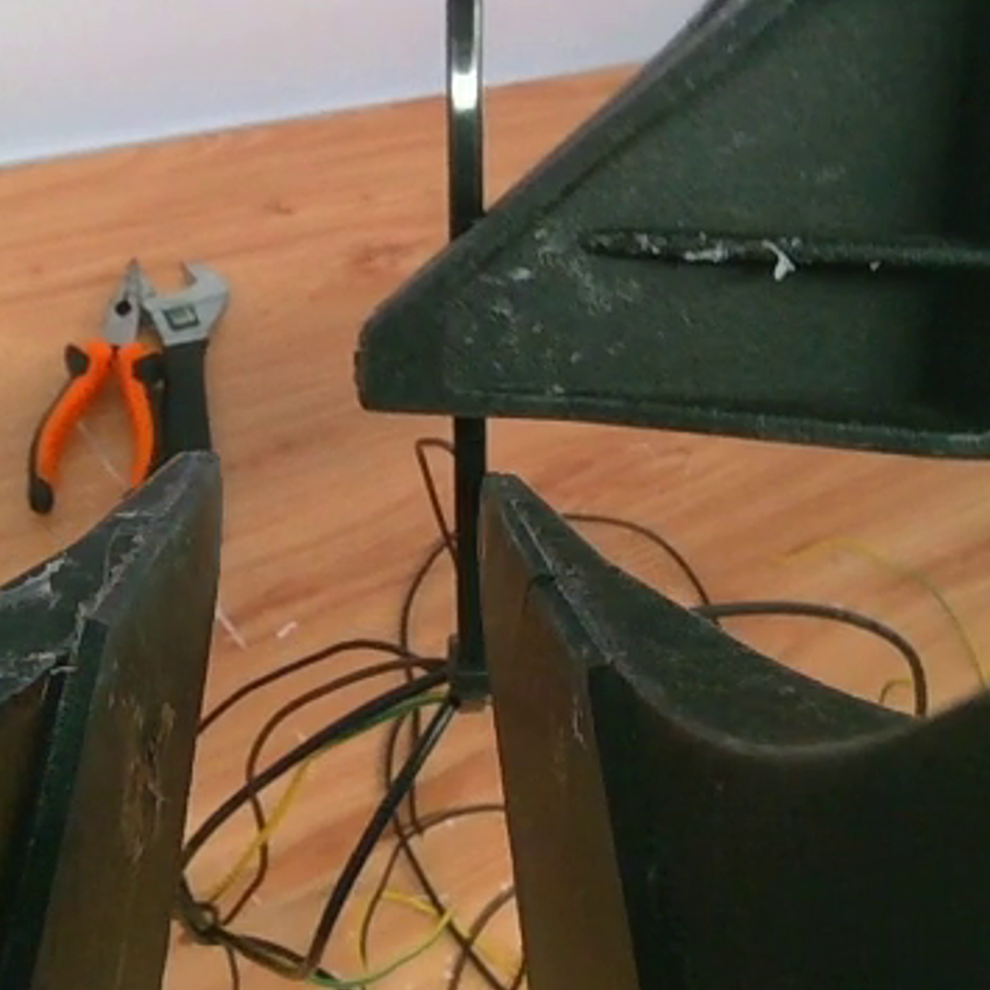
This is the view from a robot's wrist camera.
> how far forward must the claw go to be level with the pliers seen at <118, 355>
24.8 centimetres
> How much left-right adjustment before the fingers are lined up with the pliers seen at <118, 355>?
11.4 centimetres to the left
